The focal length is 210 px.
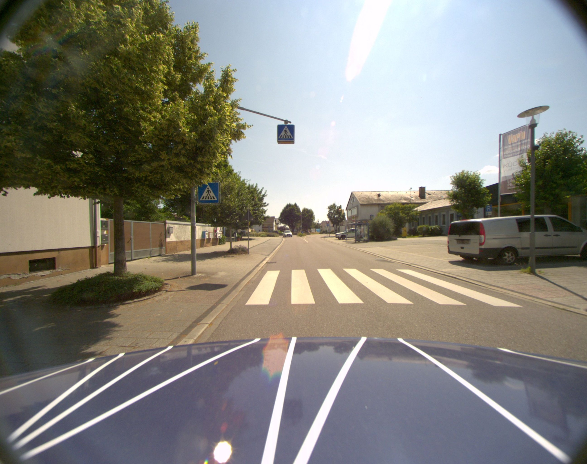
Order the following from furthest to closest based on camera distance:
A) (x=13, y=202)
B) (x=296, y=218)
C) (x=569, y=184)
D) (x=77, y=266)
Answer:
(x=296, y=218) → (x=569, y=184) → (x=77, y=266) → (x=13, y=202)

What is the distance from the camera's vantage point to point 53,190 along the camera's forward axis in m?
2.98

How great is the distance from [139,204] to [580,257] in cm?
1512

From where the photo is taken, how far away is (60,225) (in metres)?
6.53

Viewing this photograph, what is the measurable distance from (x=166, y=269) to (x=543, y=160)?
1747cm

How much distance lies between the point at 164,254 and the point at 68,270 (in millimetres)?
5207

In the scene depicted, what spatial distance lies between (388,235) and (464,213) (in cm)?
1038

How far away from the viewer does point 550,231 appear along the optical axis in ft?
25.7

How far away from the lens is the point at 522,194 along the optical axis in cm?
1009

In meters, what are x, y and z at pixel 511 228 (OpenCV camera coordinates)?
(8.22, -0.20, 7.83)

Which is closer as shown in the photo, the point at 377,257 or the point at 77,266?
the point at 77,266

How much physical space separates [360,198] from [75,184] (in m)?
50.3

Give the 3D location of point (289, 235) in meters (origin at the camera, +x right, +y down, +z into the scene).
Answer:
(-1.13, 0.18, 48.55)

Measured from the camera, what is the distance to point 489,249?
25.4ft

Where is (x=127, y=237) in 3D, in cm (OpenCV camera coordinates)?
(-762, 12, 939)

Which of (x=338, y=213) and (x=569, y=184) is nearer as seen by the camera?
(x=569, y=184)

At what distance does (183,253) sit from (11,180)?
11706 millimetres

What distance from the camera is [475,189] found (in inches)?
568

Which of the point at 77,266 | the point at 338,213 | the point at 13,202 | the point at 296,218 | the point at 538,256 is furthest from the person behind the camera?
the point at 296,218

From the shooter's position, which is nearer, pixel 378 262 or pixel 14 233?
pixel 14 233

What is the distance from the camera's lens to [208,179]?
381 centimetres

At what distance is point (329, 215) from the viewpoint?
48.2 meters

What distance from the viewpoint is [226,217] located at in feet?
42.1
